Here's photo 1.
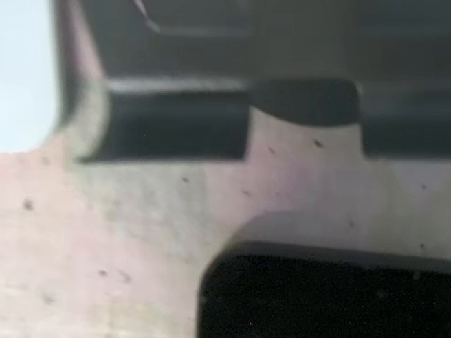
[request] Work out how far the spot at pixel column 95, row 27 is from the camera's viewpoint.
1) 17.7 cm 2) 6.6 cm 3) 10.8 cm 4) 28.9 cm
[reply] 2
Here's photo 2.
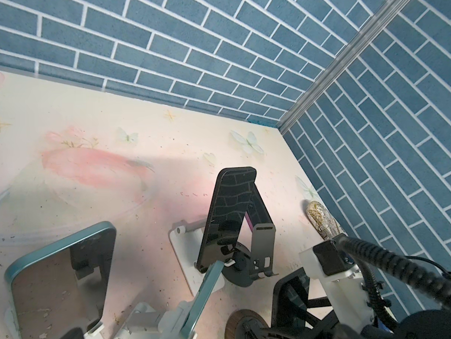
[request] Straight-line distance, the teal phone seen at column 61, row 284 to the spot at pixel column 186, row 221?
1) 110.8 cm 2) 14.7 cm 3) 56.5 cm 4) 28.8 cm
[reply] 4
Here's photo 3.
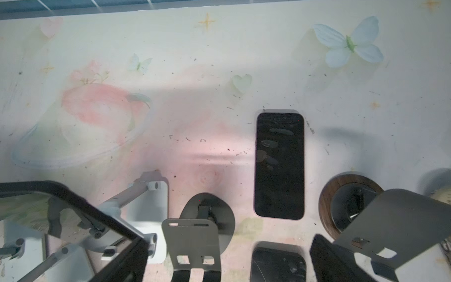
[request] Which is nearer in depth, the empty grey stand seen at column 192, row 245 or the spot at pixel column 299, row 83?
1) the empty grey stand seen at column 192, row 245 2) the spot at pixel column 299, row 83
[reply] 1
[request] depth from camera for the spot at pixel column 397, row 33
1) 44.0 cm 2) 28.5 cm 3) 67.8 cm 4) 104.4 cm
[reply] 2
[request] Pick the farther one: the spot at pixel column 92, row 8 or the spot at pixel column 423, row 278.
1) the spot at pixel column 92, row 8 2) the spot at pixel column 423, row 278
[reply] 1
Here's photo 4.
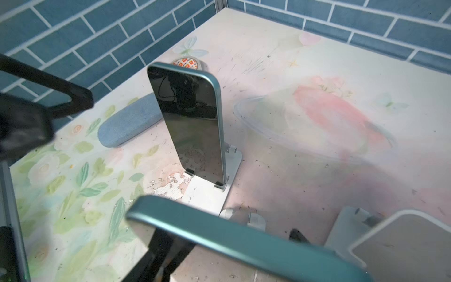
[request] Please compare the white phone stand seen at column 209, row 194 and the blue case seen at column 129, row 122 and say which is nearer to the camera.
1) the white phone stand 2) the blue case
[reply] 1
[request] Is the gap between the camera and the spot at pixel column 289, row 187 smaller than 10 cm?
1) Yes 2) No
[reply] 2
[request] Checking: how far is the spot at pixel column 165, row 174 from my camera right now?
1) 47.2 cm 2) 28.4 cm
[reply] 2
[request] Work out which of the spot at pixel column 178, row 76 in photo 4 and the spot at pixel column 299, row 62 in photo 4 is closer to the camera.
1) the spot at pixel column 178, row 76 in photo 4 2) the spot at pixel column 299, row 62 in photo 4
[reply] 1
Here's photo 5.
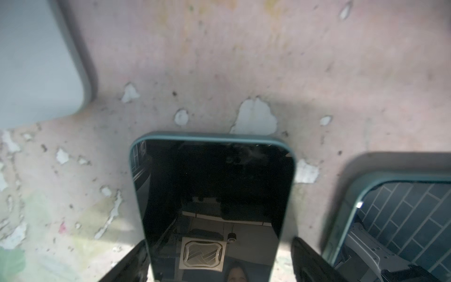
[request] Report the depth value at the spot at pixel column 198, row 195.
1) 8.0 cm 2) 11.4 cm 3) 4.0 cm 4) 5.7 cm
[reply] 1
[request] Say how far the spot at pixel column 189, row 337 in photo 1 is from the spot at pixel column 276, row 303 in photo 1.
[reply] 2.8 cm
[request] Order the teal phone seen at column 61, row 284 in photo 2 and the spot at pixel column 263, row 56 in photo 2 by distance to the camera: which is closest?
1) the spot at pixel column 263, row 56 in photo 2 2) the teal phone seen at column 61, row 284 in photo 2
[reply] 2
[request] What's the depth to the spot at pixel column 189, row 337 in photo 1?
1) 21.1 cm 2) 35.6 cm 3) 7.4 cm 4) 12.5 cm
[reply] 4
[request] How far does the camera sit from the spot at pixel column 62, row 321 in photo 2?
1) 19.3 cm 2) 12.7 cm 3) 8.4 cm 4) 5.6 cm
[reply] 1
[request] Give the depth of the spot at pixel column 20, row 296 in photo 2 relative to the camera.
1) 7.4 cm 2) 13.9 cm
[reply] 2
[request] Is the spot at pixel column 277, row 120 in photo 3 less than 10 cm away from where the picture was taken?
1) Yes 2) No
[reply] 2
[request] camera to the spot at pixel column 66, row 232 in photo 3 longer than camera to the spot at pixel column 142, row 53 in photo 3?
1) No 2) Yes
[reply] 1
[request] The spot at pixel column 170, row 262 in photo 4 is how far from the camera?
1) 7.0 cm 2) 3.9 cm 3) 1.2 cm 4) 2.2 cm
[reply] 1
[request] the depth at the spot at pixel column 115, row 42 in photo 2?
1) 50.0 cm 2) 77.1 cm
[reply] 1
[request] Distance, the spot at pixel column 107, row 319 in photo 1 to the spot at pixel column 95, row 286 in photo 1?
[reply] 0.9 cm
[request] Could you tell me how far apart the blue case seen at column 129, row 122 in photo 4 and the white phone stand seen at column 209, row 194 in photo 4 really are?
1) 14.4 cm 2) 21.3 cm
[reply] 2
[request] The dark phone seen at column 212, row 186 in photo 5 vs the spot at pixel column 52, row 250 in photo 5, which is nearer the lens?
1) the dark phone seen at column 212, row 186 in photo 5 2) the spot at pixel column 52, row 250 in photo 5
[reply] 1
